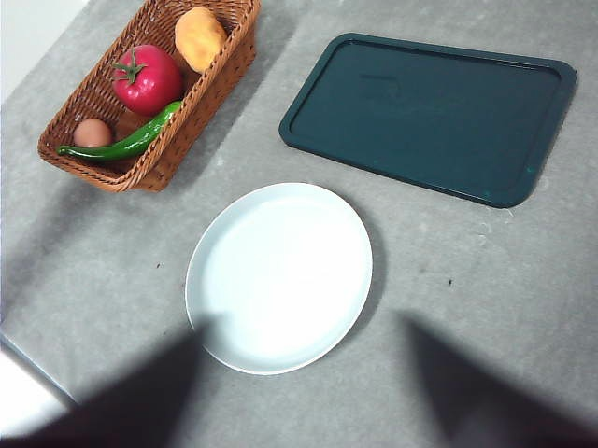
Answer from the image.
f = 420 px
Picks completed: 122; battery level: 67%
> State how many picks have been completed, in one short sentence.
122 picks have been completed.
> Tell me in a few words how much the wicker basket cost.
Can't tell from the photo.
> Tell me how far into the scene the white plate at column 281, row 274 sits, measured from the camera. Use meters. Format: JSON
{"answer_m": 0.406}
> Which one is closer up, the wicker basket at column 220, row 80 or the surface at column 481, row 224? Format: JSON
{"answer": "surface at column 481, row 224"}
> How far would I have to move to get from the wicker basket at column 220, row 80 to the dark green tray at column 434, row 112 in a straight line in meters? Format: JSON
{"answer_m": 0.254}
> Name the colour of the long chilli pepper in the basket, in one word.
Green
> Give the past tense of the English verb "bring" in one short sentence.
The past tense of "bring" is "brought".
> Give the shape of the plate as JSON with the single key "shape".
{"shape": "round"}
